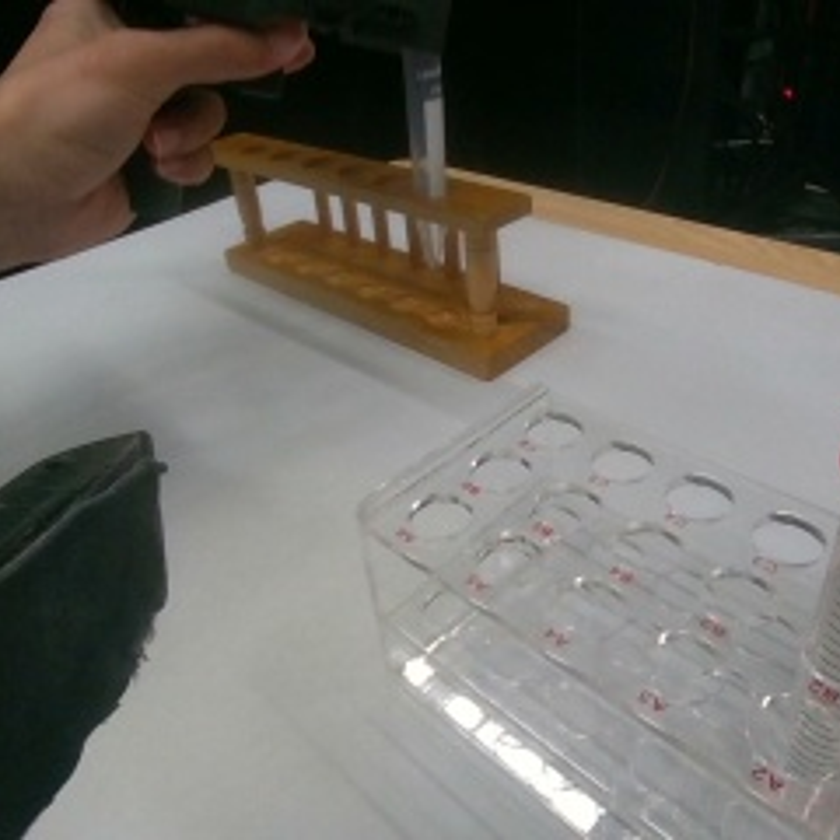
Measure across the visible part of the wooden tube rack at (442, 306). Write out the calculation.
True size ≈ 8.8 cm
Edge pixels: (370, 327), (404, 170)
Size in the image = √((404 - 370)² + (327 - 170)²) = 161 px
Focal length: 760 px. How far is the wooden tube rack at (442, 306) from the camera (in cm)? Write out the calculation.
Depth = focal length × true size / size in the image = 760 × 8.8 / 161 = 41.5 cm
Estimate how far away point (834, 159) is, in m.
1.842
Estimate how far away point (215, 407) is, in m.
0.382
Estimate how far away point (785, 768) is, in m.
0.140
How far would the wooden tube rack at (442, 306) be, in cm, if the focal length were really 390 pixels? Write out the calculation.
Depth = focal length × true size / size in the image = 390 × 8.8 / 161 = 21.3 cm
